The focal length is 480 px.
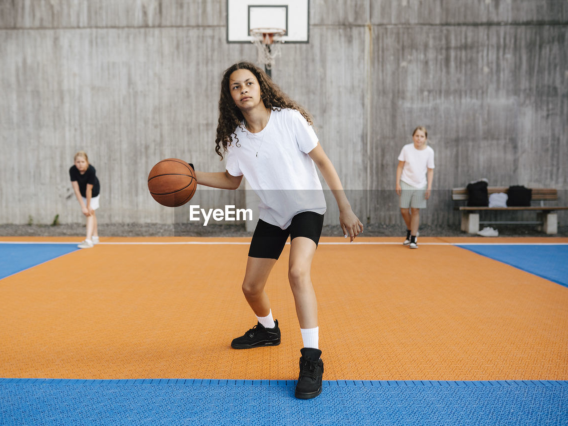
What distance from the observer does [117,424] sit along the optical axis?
6.65ft

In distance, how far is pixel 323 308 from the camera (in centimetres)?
386

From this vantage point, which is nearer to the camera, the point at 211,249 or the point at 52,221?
the point at 211,249

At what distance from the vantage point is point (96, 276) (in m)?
5.03

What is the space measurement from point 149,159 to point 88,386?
7.82 m

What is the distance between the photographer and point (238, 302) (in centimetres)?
403

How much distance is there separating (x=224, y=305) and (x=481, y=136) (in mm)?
7554

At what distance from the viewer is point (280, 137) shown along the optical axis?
2598 millimetres

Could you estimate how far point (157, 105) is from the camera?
9.66m

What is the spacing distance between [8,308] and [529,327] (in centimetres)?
394

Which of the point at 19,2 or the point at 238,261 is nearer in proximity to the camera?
the point at 238,261

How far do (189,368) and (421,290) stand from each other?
2557 millimetres

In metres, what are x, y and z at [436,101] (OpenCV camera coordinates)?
(3.01, -2.20, 9.61)

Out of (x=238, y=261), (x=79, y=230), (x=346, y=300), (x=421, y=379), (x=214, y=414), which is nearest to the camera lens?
(x=214, y=414)

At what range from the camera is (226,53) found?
379 inches

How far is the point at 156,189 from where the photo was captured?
9.31 ft

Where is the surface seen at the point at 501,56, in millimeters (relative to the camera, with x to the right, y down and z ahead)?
(4266, -3072, 9603)

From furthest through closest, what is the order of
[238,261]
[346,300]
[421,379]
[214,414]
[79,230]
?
[79,230] > [238,261] > [346,300] > [421,379] > [214,414]

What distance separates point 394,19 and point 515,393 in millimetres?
8633

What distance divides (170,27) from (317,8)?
2.95m

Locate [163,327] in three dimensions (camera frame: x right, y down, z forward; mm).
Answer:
(-848, 809, 3372)

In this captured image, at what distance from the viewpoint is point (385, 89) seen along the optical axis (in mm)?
9608

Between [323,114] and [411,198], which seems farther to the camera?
[323,114]
